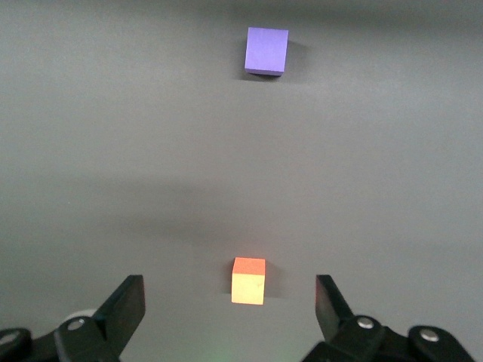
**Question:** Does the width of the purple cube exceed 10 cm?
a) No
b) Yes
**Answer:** a

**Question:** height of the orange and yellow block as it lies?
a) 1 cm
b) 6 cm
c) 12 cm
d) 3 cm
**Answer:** b

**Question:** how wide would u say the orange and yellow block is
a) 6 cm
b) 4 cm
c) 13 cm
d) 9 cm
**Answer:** a

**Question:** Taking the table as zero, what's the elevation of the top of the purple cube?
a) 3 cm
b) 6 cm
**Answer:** b

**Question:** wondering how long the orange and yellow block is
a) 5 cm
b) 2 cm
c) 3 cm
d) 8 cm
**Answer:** d

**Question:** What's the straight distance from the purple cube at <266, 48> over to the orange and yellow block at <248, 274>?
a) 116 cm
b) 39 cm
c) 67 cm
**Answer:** b

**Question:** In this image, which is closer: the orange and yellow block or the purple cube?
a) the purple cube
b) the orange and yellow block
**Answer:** a

